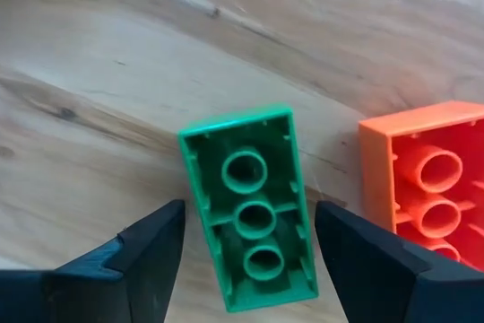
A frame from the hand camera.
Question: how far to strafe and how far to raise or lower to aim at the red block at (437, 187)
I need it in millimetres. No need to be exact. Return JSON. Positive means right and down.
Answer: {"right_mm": 53, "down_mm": -19}

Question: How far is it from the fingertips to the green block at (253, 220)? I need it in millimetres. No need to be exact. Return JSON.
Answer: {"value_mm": 12}

